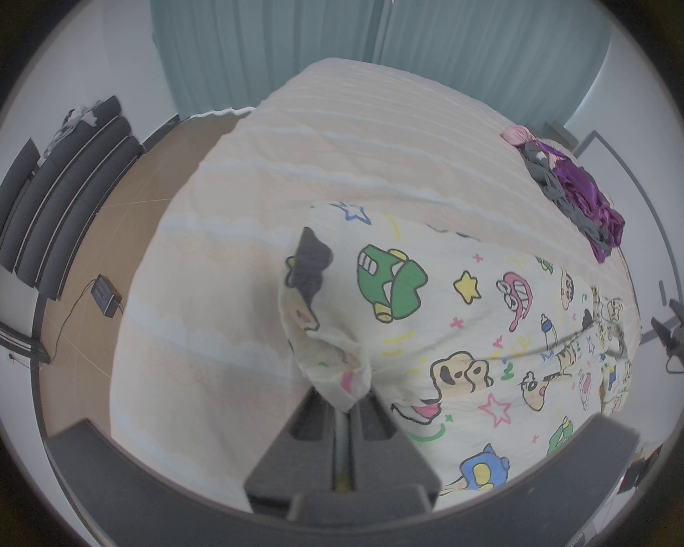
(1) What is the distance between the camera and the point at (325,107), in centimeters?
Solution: 22.2cm
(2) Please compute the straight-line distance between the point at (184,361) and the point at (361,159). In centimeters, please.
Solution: 21.4cm
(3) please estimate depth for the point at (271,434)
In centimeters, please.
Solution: 7.0cm
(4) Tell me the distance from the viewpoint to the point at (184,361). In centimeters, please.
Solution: 7.8cm
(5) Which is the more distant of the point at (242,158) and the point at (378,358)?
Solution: The point at (242,158)
